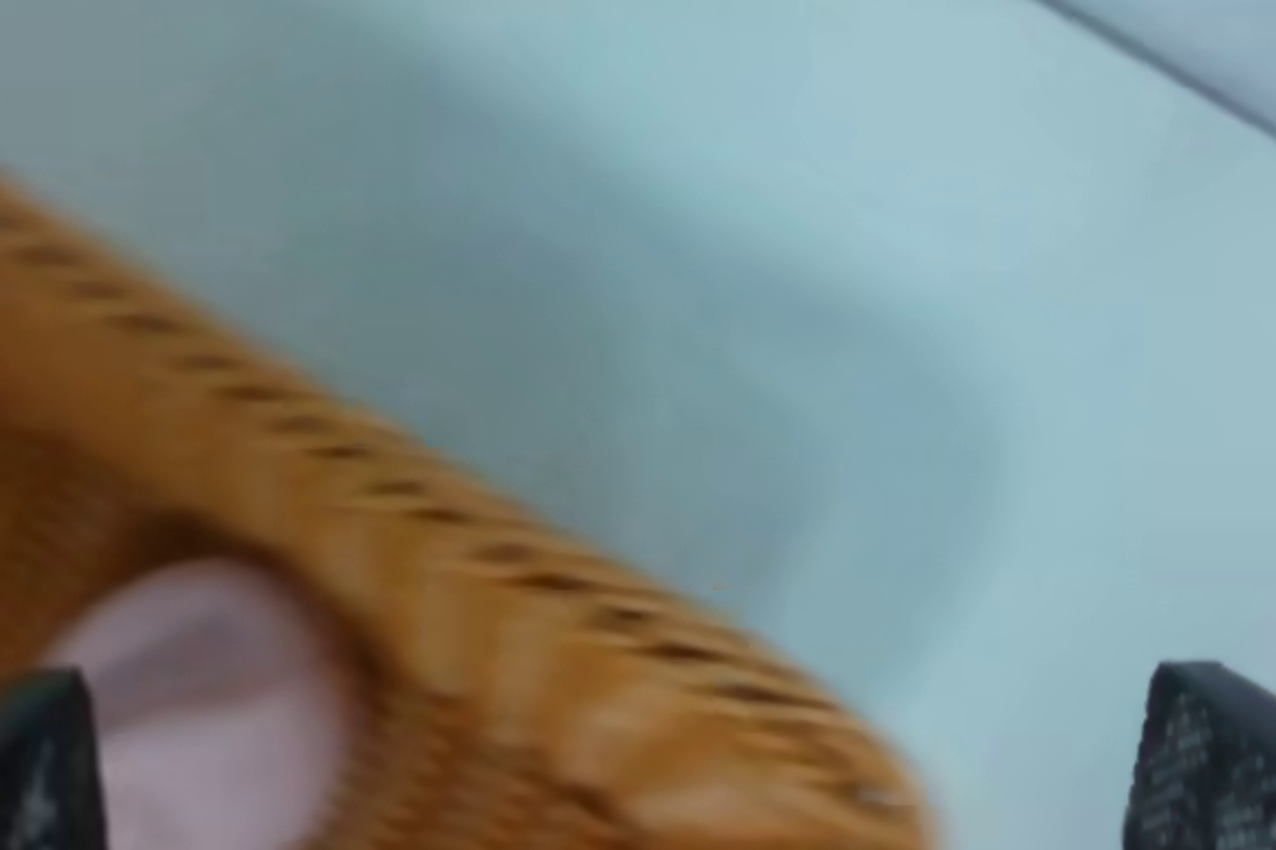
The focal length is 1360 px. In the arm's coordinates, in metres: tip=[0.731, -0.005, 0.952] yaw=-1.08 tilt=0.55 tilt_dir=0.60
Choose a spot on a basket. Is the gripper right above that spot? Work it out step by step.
Basket: pixel (593, 768)
Where the gripper would land: (611, 678)
Gap right in the image ≈ -0.004 m
Gap up in the image ≈ -0.023 m
Image right, in the arm's axes = (cos(yaw), sin(yaw)) = (cos(-1.08), sin(-1.08)) = (0.471, -0.882)
Image up, in the arm's axes = (-sin(yaw), cos(yaw)) = (0.882, 0.471)
Move = gap right × image right + gap up × image up = -0.004 × (0.471, -0.882) + (-0.023) × (0.882, 0.471) = (-0.022, -0.007) m
New position = tip + move = (0.731, -0.005) + (-0.022, -0.007) = (0.709, -0.012) m
Length of the move = √((-0.022)² + (-0.007)²) = 0.023 m
Lined up (within 0.02 m)? 0.023 ≥ 0.02, so no
